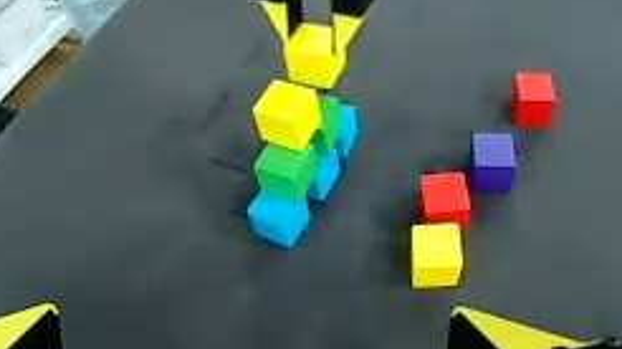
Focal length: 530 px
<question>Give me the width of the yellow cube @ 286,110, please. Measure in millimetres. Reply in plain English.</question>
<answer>In reality, the yellow cube @ 286,110 is 42 millimetres wide.</answer>
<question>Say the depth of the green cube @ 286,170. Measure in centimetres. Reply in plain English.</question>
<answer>From the viewpoint of this photo, the green cube @ 286,170 is 33.7 centimetres away.</answer>
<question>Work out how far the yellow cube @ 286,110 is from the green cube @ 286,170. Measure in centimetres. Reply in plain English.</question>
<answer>The yellow cube @ 286,110 and the green cube @ 286,170 are 3.9 centimetres apart.</answer>
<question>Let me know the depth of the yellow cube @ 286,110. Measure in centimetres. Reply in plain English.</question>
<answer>The camera sees the yellow cube @ 286,110 at a depth of 33.1 centimetres.</answer>
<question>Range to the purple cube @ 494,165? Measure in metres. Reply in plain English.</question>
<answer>The camera is separated from the purple cube @ 494,165 by 0.333 metres.</answer>
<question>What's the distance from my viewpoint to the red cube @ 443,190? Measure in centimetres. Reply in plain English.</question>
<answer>Measured from the camera, the red cube @ 443,190 is 33.2 centimetres away.</answer>
